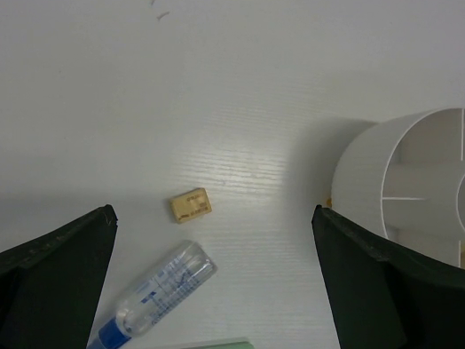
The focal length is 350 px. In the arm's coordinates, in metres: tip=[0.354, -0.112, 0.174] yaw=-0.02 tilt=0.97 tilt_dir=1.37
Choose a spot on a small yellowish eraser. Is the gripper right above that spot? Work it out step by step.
Small yellowish eraser: pixel (188, 206)
Going straight down, the gripper lands at: (174, 207)
Offset right in the image ≈ 0.012 m
Offset up in the image ≈ 0.000 m
Image right, in the arm's axes = (cos(yaw), sin(yaw)) = (cos(-0.02), sin(-0.02)) = (1.000, -0.020)
Image up, in the arm's axes = (-sin(yaw), cos(yaw)) = (0.020, 1.000)
Move = offset right × image right + offset up × image up = 0.012 × (1.000, -0.020) + 0.000 × (0.020, 1.000) = (0.012, 0.000) m
Goal = tip + move = (0.354, -0.112) + (0.012, 0.000) = (0.366, -0.112) m
Distance to move = √(0.012² + 0.000²) = 0.012 m
Lined up (within 0.02 m)? 0.012 < 0.02, so yes
